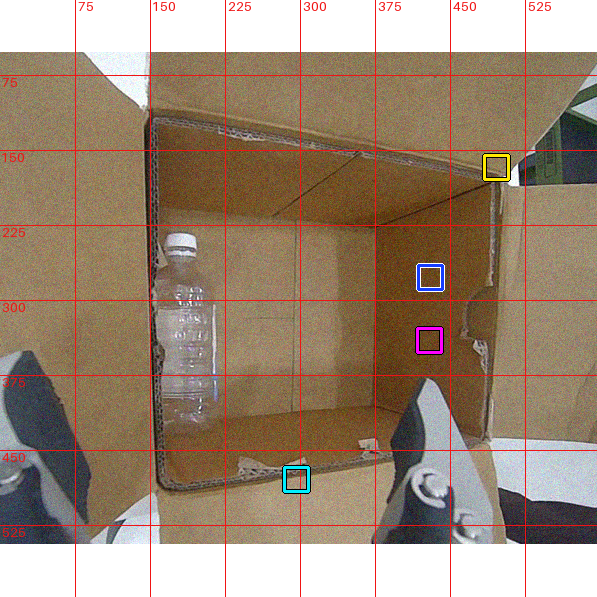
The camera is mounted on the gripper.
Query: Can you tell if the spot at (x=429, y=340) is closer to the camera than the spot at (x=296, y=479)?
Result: no
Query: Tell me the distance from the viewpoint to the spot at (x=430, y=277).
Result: 17 inches
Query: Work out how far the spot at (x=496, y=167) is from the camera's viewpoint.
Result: 14 inches
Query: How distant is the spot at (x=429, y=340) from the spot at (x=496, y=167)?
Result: 7 inches
